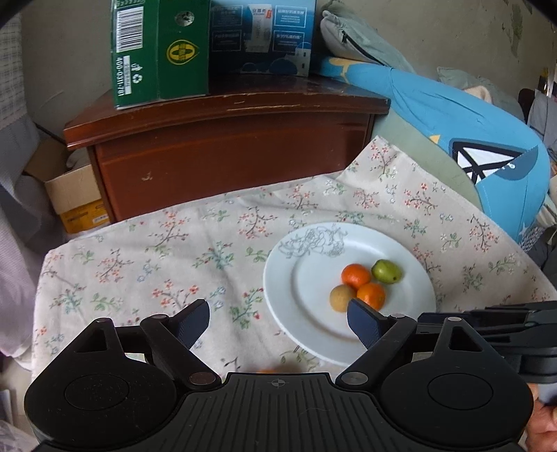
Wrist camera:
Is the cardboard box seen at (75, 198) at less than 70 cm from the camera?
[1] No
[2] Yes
2
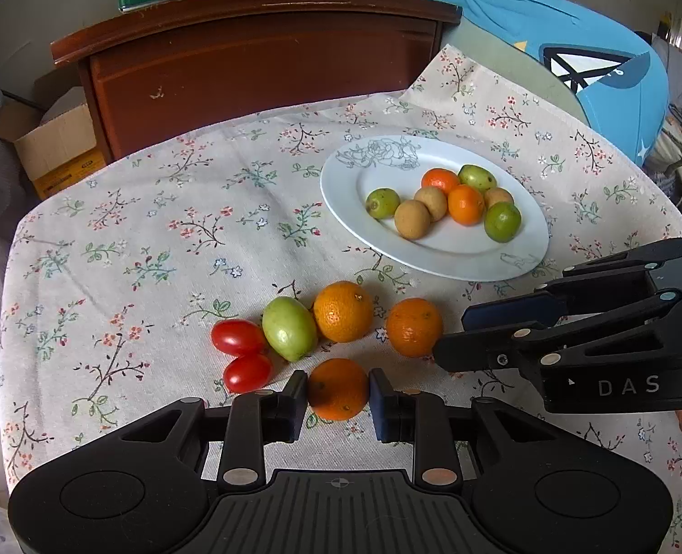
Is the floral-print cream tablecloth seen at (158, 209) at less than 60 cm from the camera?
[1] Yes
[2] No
1
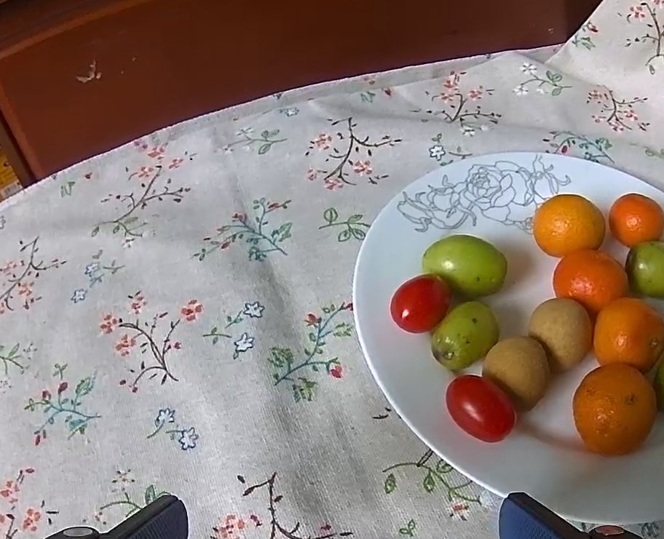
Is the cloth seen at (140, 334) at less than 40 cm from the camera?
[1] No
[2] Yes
2
